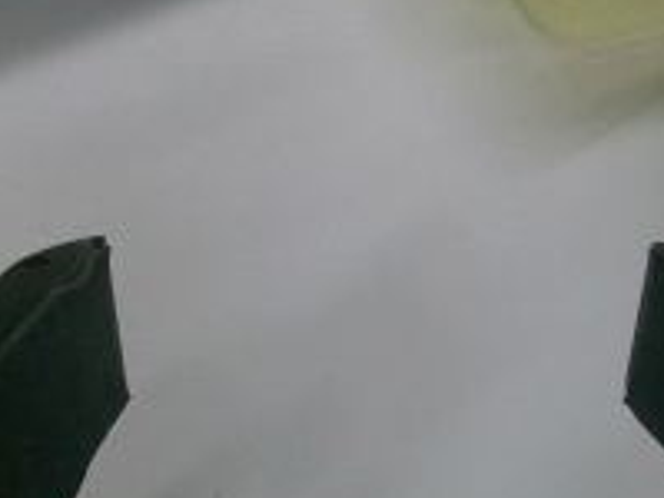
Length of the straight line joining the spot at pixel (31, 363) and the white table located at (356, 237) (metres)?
0.113 m
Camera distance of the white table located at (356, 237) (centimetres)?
18.4 cm
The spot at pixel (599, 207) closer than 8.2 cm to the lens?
nope
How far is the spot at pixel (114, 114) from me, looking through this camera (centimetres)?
19.1 cm
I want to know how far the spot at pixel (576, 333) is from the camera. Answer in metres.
0.181 m
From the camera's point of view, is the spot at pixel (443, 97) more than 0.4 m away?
nope
